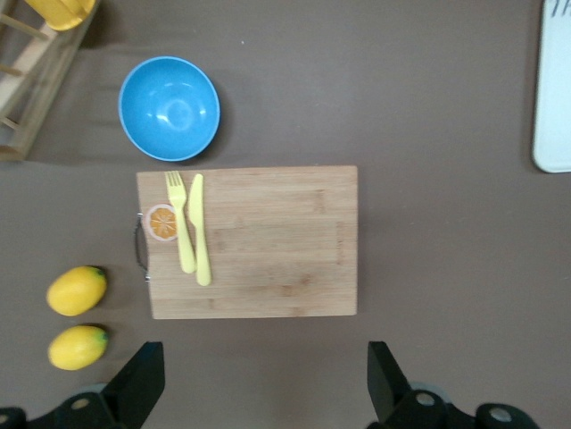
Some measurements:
> The gripper needs to line up with the yellow knife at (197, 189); what side-to-side move does that take? Roughly is fine. Say it as you would aloud.
Left by five inches
> Can you confirm the jaws are lined up with the wooden cutting board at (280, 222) to within 1.6 inches? Return a boolean.
True
> how much further forward from fingertips to the blue bowl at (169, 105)
Roughly is fine. Say it as you would aloud.
Fourteen inches
> The orange-slice sticker within 7 inches of the fingers' ends? Return a boolean.
False
> To center the gripper on the blue bowl, go left or right?
Left
> what depth is the yellow knife at
Roughly is fine. Say it as you would aloud.
Twenty inches
> vertical gripper-frame offset to the yellow knife? Roughly is fine. Say it as you would aloud.
Up by three inches
